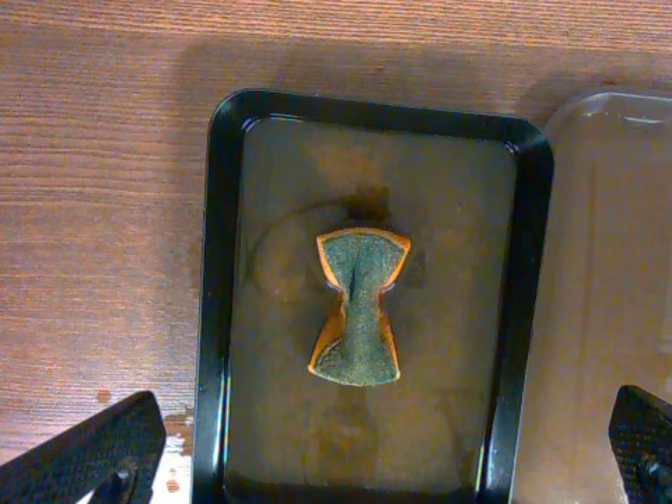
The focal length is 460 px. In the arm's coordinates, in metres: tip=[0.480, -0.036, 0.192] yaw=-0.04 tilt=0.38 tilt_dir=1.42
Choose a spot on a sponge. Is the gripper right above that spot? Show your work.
Sponge: pixel (363, 252)
Spot straight below the gripper: (375, 288)
Offset right in the picture ≈ -0.007 m
Offset up in the picture ≈ 0.022 m
Picture right, in the arm's axes = (cos(yaw), sin(yaw)) = (cos(-0.04), sin(-0.04)) = (0.999, -0.040)
Picture up, in the arm's axes = (-sin(yaw), cos(yaw)) = (0.040, 0.999)
Move = offset right × picture right + offset up × picture up = -0.007 × (0.999, -0.040) + 0.022 × (0.040, 0.999) = (-0.006, 0.022) m
Target = tip + move = (0.480, -0.036) + (-0.006, 0.022) = (0.474, -0.014) m
Distance to move = √((-0.006)² + 0.022²) = 0.023 m
Lined up (within 0.02 m)? 0.023 ≥ 0.02, so no
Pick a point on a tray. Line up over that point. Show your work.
Tray: pixel (459, 160)
Spot straight below the gripper: (375, 288)
Offset right in the picture ≈ 0.053 m
Offset up in the picture ≈ 0.078 m
Picture right, in the arm's axes = (cos(yaw), sin(yaw)) = (cos(-0.04), sin(-0.04)) = (0.999, -0.040)
Picture up, in the arm's axes = (-sin(yaw), cos(yaw)) = (0.040, 0.999)
Move = offset right × picture right + offset up × picture up = 0.053 × (0.999, -0.040) + 0.078 × (0.040, 0.999) = (0.056, 0.076) m
Target = tip + move = (0.480, -0.036) + (0.056, 0.076) = (0.536, 0.040) m
Distance to move = √(0.056² + 0.076²) = 0.094 m
Lined up before the move (within 0.02 m)? 0.094 ≥ 0.02, so no
